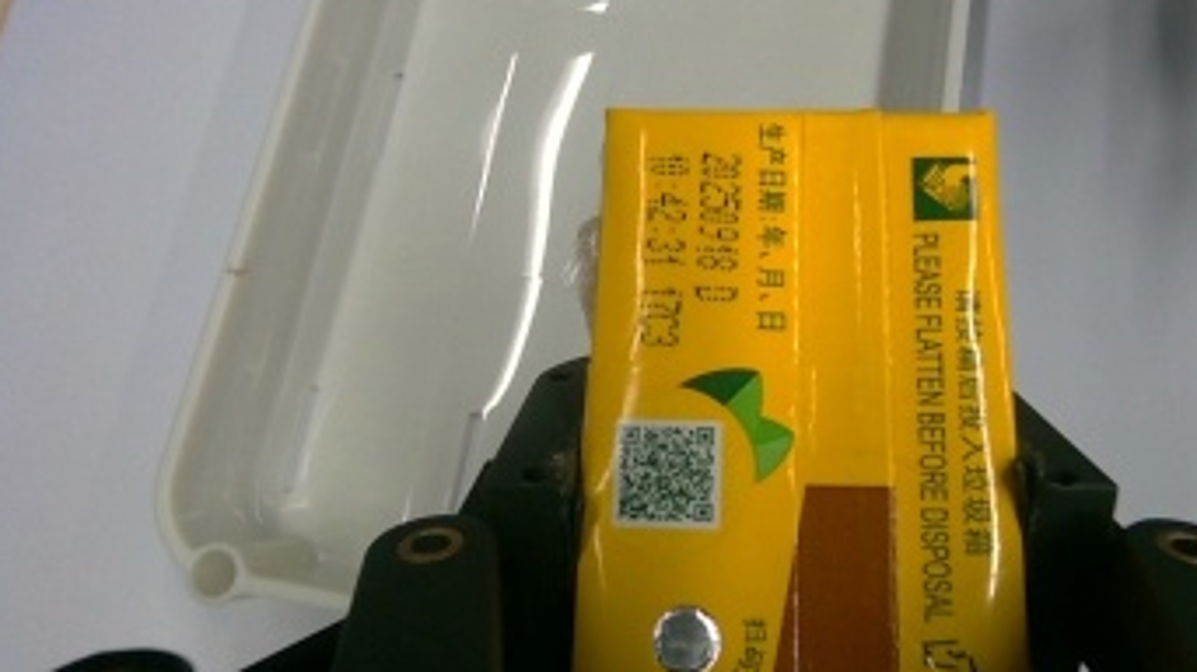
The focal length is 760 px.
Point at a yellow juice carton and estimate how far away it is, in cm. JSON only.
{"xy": [803, 638], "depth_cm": 7.2}
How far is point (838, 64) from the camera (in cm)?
26.8
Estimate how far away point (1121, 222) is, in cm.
25.2
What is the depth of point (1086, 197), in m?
0.26
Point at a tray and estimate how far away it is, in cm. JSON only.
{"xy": [393, 306], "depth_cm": 25.4}
